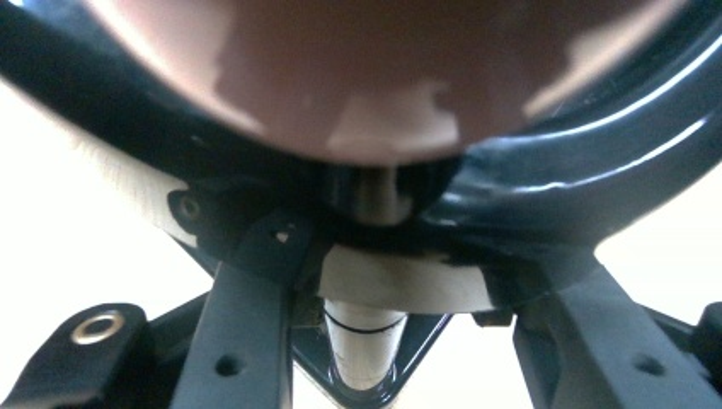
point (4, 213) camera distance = 6.7 inches
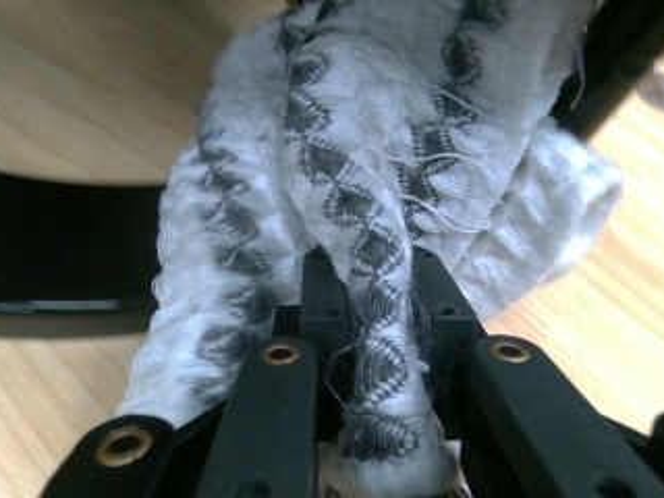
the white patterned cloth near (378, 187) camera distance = 3.2 inches
